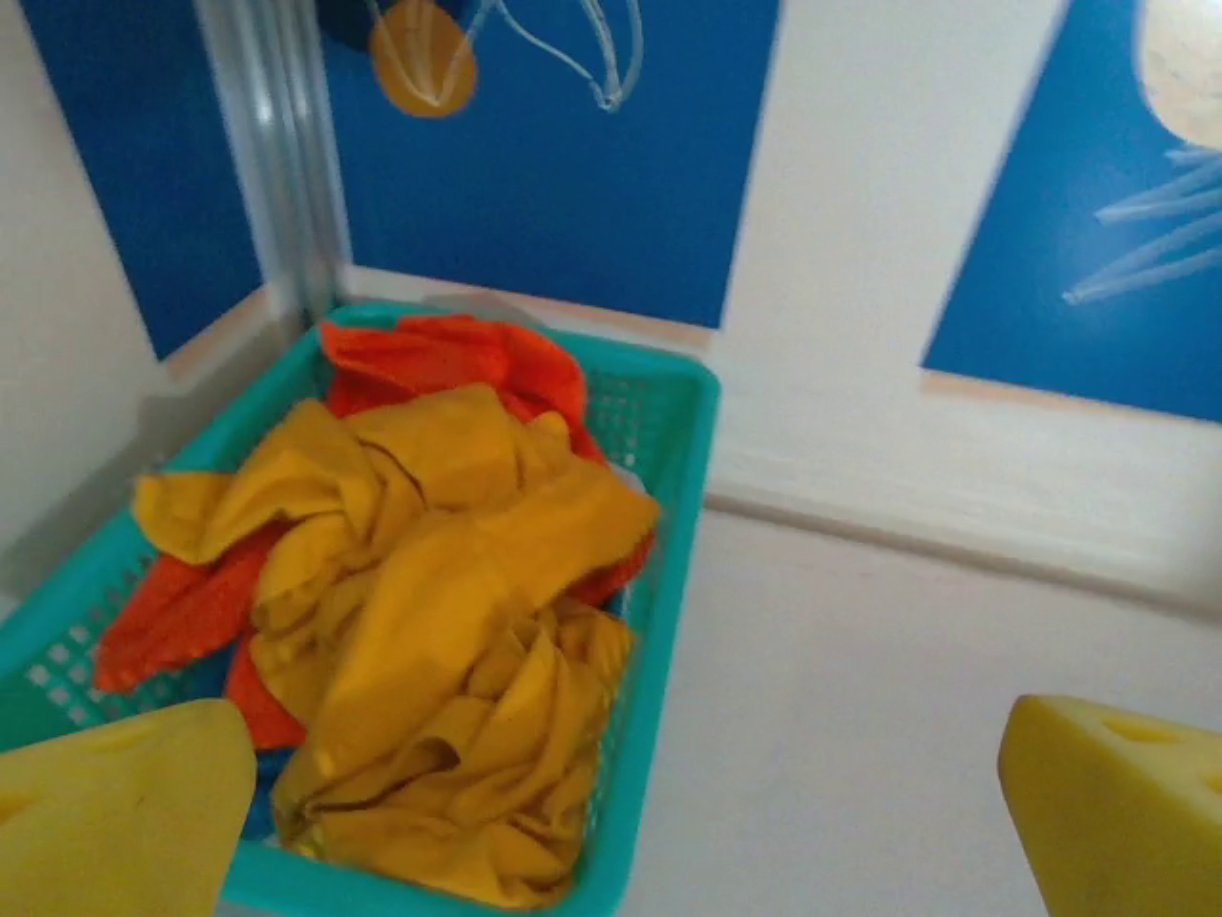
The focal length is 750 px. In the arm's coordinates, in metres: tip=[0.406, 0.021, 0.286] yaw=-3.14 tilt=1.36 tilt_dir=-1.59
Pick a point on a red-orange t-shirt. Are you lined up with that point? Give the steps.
Red-orange t-shirt: pixel (449, 354)
Spot straight below the gripper: below the image
Gap right in the image ≈ -0.089 m
Gap up in the image ≈ 0.344 m
Image right, in the arm's axes = (cos(yaw), sin(yaw)) = (cos(-3.14), sin(-3.14)) = (-1.000, -0.002)
Image up, in the arm's axes = (-sin(yaw), cos(yaw)) = (0.002, -1.000)
Move = gap right * image right + gap up * image up = -0.089 * (-1.000, -0.002) + 0.344 * (0.002, -1.000) = (0.090, -0.344) m
Target = tip + move = (0.406, 0.021) + (0.090, -0.344) = (0.496, -0.323) m
Length of the move = sqrt(0.090^2 + (-0.344)^2) = 0.356 m
Lined up (within 0.02 m)? 0.356 >= 0.02, so no
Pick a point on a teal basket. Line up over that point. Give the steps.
Teal basket: pixel (692, 478)
Spot straight below the gripper: below the image
Gap right in the image ≈ 0.053 m
Gap up in the image ≈ 0.255 m
Image right, in the arm's axes = (cos(yaw), sin(yaw)) = (cos(-3.14), sin(-3.14)) = (-1.000, -0.002)
Image up, in the arm's axes = (-sin(yaw), cos(yaw)) = (0.002, -1.000)
Move = gap right * image right + gap up * image up = 0.053 * (-1.000, -0.002) + 0.255 * (0.002, -1.000) = (-0.052, -0.255) m
Target = tip + move = (0.406, 0.021) + (-0.052, -0.255) = (0.354, -0.234) m
Length of the move = sqrt((-0.052)^2 + (-0.255)^2) = 0.260 m
Lined up already (within 0.02 m)? 0.260 >= 0.02, so no
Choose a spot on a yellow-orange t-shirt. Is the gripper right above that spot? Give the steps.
Yellow-orange t-shirt: pixel (440, 669)
Spot straight below the gripper: below the image
Gap right in the image ≈ -0.059 m
Gap up in the image ≈ 0.139 m
Image right, in the arm's axes = (cos(yaw), sin(yaw)) = (cos(-3.14), sin(-3.14)) = (-1.000, -0.002)
Image up, in the arm's axes = (-sin(yaw), cos(yaw)) = (0.002, -1.000)
Move = gap right * image right + gap up * image up = -0.059 * (-1.000, -0.002) + 0.139 * (0.002, -1.000) = (0.059, -0.139) m
Target = tip + move = (0.406, 0.021) + (0.059, -0.139) = (0.465, -0.118) m
Length of the move = sqrt(0.059^2 + (-0.139)^2) = 0.151 m
Lined up (within 0.02 m)? 0.151 >= 0.02, so no
